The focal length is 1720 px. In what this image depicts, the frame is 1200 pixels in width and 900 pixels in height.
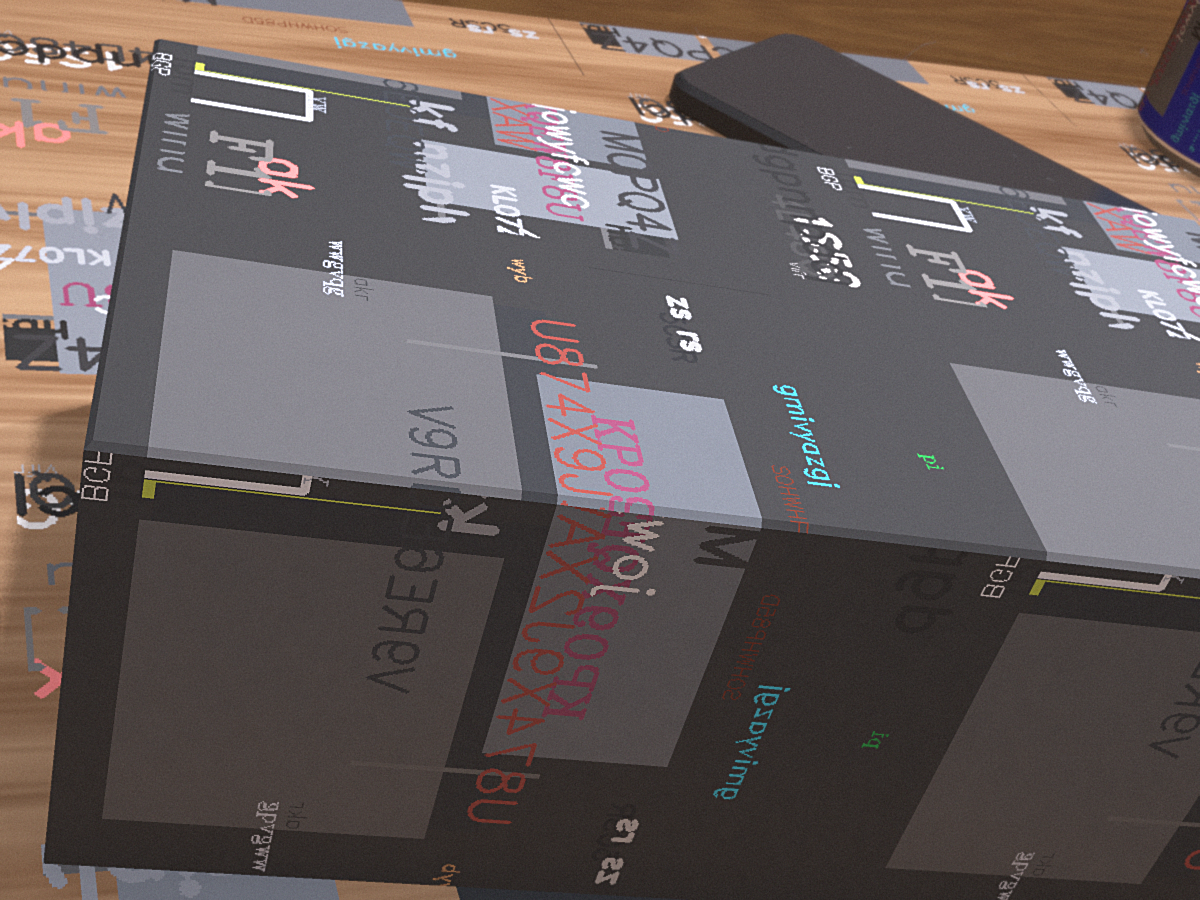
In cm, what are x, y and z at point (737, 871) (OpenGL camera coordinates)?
(1.9, -5.7, -23.4)

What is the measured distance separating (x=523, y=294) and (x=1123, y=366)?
9.0cm

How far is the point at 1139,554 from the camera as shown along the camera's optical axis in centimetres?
21.1

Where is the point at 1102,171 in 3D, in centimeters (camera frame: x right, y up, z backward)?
(14.4, 8.0, -49.3)

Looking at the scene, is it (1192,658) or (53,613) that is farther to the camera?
(53,613)

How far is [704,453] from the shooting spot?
0.671 ft

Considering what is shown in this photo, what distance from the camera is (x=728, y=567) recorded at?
0.655 ft

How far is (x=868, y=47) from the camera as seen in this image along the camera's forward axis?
0.566 meters

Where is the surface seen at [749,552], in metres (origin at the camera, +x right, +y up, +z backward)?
(0.017, -0.012, -0.199)

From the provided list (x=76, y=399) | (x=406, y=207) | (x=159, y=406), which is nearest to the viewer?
(x=159, y=406)

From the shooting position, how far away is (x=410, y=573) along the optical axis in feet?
0.636

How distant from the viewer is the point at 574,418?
20.3 cm

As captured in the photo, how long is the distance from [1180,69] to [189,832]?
0.398 meters

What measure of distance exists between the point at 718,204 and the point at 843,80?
0.233m

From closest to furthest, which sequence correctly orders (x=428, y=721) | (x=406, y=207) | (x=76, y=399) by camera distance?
(x=428, y=721) < (x=406, y=207) < (x=76, y=399)

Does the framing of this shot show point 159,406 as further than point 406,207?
No

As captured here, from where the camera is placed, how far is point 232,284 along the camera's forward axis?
0.682ft

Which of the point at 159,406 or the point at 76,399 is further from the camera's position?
the point at 76,399

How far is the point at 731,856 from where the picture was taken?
0.232 meters

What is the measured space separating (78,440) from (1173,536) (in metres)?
0.173

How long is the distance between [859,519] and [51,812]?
0.104 metres

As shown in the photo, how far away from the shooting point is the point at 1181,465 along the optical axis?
23.1 cm

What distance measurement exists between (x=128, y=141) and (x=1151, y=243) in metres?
0.211
